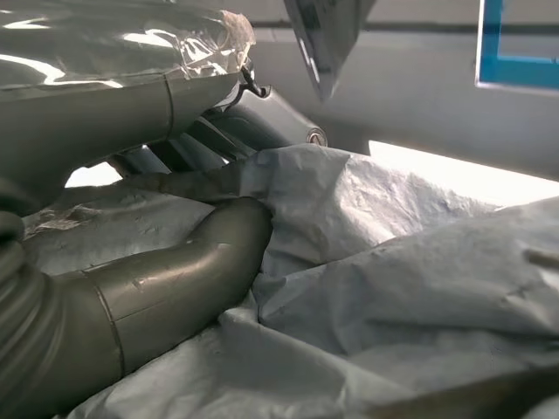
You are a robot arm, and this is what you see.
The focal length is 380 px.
### Would you say the point at x=538, y=125 is behind the point at x=483, y=44, depth-wise, from the camera's view? True or false?
True

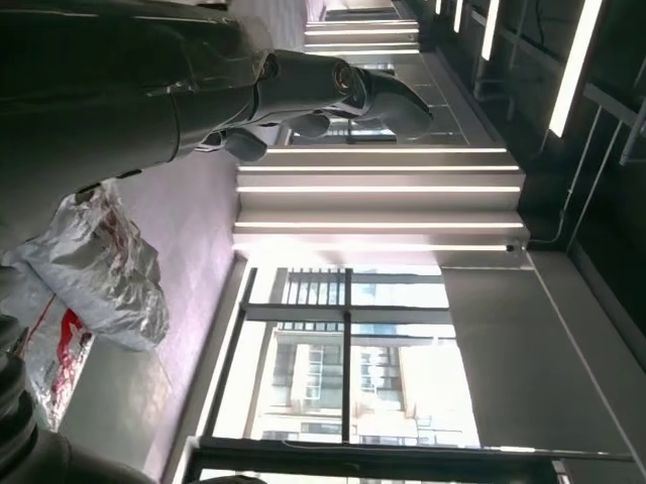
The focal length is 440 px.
### Would you say the point at x=463, y=178 is behind the point at x=487, y=456, depth-wise, from the camera's view? True or false?
True

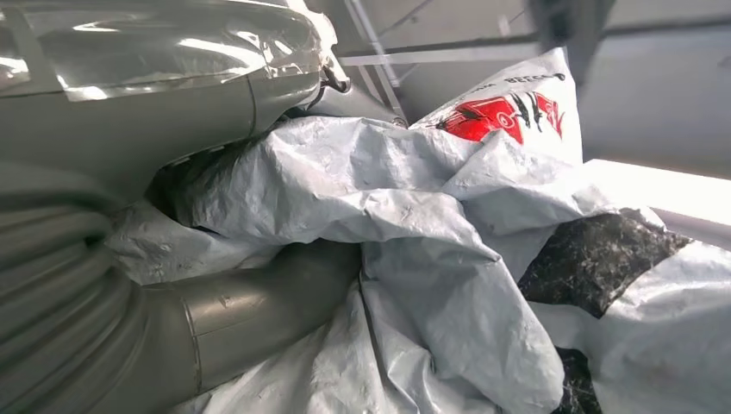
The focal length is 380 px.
### Would you say the point at x=674, y=34 is behind the point at x=654, y=103, depth-wise, from the camera's view? True or false?
False

